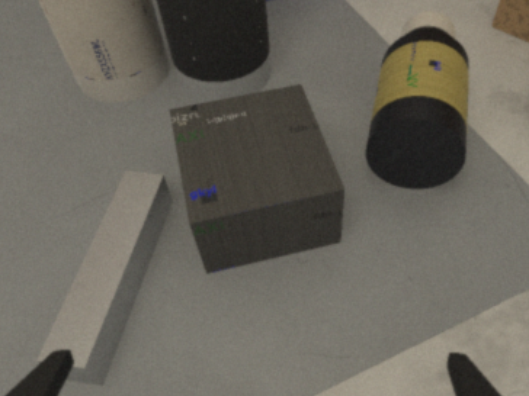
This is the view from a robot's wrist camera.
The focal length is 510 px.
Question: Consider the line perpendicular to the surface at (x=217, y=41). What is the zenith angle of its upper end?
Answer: 90°.

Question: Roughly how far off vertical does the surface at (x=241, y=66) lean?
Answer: 0°.

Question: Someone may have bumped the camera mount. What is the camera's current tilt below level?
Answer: 50°.

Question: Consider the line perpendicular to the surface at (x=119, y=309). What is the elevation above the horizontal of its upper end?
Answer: 0°.

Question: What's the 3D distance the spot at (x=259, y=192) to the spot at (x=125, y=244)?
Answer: 6.1 centimetres.

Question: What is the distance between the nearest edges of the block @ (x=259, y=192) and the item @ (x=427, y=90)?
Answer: 2.1 centimetres.

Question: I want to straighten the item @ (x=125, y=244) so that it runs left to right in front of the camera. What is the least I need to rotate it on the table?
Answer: 79°.

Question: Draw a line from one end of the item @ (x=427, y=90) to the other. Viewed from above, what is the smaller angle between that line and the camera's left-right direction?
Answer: 76°.

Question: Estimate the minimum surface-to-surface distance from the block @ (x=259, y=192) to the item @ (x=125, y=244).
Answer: 0.9 centimetres.

